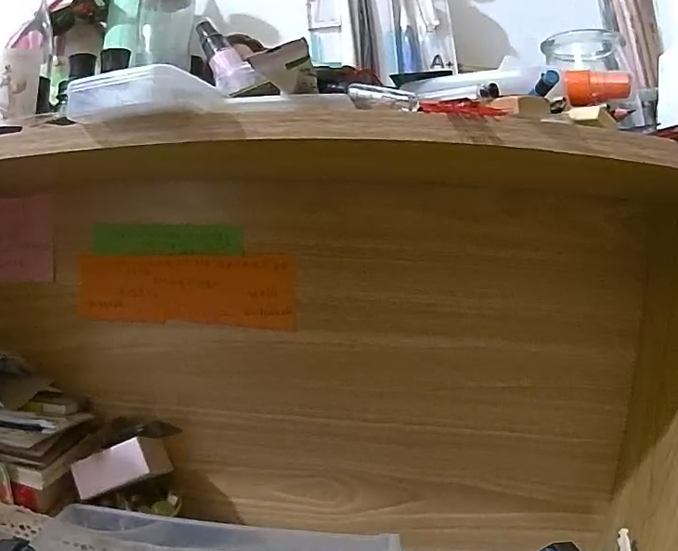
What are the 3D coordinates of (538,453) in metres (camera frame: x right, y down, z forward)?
(0.187, 0.157, 0.490)

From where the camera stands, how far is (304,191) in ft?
1.602

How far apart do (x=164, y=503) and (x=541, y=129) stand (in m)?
0.415

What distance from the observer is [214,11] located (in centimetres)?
49.9

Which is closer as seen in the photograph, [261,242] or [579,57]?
[579,57]

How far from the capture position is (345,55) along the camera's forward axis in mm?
442

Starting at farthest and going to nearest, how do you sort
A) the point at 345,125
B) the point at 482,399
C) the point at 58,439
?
the point at 482,399 > the point at 58,439 > the point at 345,125

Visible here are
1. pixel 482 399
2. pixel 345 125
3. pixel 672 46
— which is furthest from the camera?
pixel 482 399

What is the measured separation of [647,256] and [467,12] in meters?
0.271

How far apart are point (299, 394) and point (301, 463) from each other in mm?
66

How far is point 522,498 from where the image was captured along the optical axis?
493 mm

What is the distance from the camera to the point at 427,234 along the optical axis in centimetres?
48.5

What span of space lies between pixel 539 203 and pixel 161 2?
342 mm

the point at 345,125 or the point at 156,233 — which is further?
the point at 156,233

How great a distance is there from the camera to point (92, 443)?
0.437m

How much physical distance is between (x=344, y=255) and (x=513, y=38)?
26.2cm

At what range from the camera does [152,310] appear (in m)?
0.504

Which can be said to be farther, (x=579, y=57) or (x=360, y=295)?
(x=360, y=295)

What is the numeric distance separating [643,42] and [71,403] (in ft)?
1.943

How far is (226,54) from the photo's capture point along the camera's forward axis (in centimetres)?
39.6

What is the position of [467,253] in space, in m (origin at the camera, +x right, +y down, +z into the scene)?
(0.109, -0.021, 0.484)

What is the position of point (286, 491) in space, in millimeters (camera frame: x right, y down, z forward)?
(-48, 201, 507)

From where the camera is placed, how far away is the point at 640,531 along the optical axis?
40.4 cm
